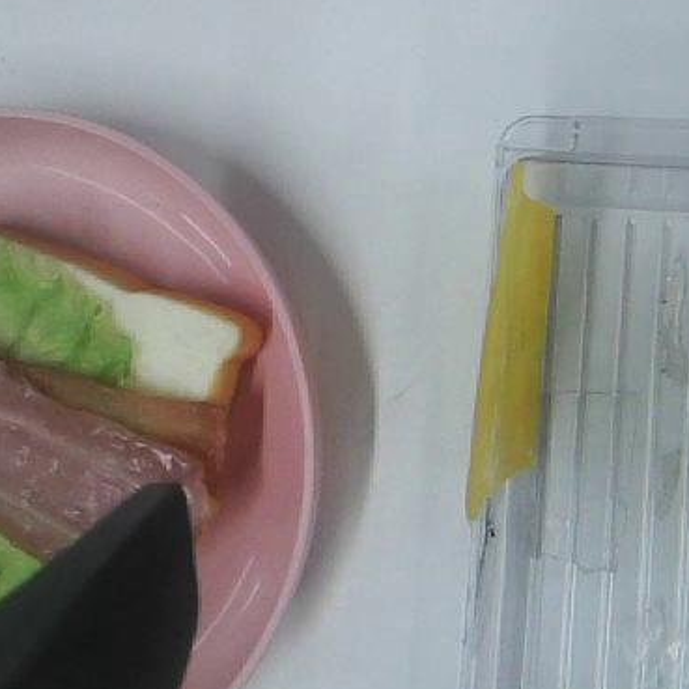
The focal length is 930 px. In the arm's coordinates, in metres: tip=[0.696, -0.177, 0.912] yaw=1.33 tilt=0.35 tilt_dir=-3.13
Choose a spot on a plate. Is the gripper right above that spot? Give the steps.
Plate: at (70, 180)
Where the gripper would land: (467, 420)
Error right in the image ≈ -0.132 m
Error up in the image ≈ 0.062 m
Image right, in the arm's axes = (cos(yaw), sin(yaw)) = (cos(1.33), sin(1.33)) = (0.238, 0.971)
Image up, in the arm's axes = (-sin(yaw), cos(yaw)) = (-0.971, 0.238)
Move = error right × image right + error up × image up = -0.132 × (0.238, 0.971) + 0.062 × (-0.971, 0.238) = (-0.092, -0.113) m
Goal = tip + move = (0.696, -0.177) + (-0.092, -0.113) = (0.604, -0.290) m
Length of the move = √((-0.092)² + (-0.113)²) = 0.146 m
Lined up (within 0.02 m)? 0.146 ≥ 0.02, so no
